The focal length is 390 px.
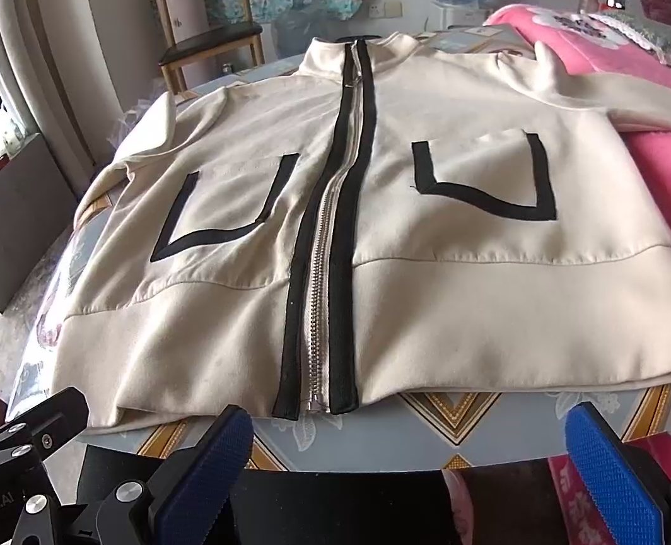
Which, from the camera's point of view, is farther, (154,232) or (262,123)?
(262,123)

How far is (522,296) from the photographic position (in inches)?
7.84

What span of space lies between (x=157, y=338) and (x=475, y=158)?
0.262m

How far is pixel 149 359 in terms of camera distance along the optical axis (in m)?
0.207

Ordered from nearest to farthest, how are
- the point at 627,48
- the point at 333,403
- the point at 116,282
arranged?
the point at 333,403, the point at 116,282, the point at 627,48

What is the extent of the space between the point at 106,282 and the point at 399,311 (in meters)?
0.227

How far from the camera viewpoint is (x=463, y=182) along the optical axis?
0.263 m

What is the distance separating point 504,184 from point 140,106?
1717 millimetres

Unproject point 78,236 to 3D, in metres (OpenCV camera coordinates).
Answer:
(-0.277, -0.043, 0.347)

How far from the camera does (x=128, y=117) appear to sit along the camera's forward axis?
4.679 feet

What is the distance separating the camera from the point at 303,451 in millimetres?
184

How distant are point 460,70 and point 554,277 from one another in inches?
13.65

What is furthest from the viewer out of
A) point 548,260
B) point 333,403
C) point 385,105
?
point 385,105

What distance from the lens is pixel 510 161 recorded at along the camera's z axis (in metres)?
0.278

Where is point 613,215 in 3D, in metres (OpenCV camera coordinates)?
(0.190, -0.045, 0.219)

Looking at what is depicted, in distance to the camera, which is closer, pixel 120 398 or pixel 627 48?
pixel 120 398

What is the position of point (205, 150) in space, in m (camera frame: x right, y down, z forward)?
(-0.144, -0.131, 0.392)

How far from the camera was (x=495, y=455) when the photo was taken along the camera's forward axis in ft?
0.526

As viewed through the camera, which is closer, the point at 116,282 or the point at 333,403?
the point at 333,403

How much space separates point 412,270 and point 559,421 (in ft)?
0.379

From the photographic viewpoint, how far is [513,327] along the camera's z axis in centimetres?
18.8

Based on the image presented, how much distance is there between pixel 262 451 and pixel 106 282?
0.185 metres

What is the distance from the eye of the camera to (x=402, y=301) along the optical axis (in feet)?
0.675
